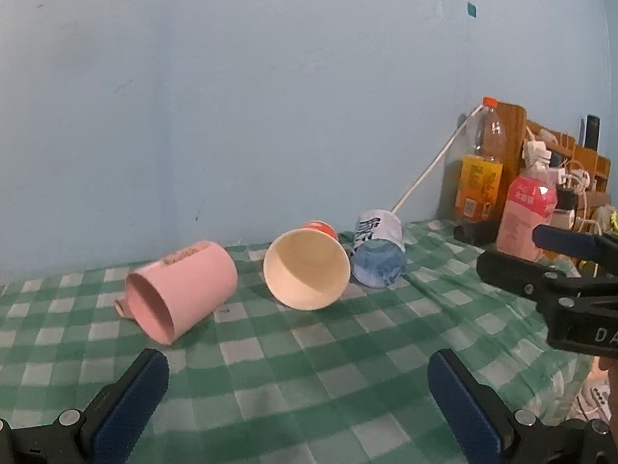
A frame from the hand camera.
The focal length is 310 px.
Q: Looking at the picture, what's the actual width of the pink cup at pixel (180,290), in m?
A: About 0.065 metres, judging by the image.
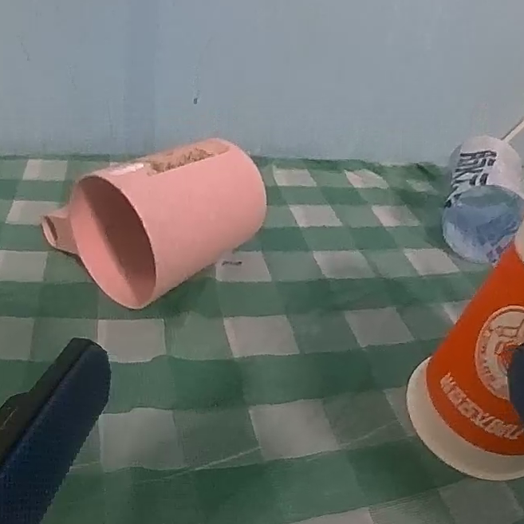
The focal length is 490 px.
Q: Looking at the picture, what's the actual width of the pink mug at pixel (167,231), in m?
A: About 0.066 metres, judging by the image.
